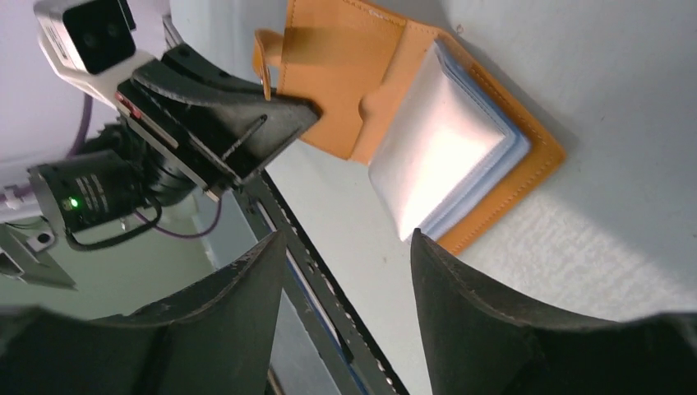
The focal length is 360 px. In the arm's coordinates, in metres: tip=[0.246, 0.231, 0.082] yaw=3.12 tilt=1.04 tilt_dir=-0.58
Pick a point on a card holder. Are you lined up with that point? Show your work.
Card holder: at (347, 53)
Spot straight below the gripper: (437, 205)
Error right in the picture ~ -0.062 m
Error up in the picture ~ 0.069 m
Picture right, in the arm's axes = (cos(yaw), sin(yaw)) = (cos(3.12), sin(3.12)) = (-1.000, 0.022)
Picture up, in the arm's axes = (-sin(yaw), cos(yaw)) = (-0.022, -1.000)
Move = error right * picture right + error up * picture up = -0.062 * (-1.000, 0.022) + 0.069 * (-0.022, -1.000) = (0.060, -0.070) m
Goal = tip + move = (0.246, 0.231) + (0.060, -0.070) = (0.306, 0.161) m
Distance to move = sqrt(0.060**2 + (-0.070)**2) = 0.092 m
Lined up (within 0.02 m)? 0.092 >= 0.02, so no
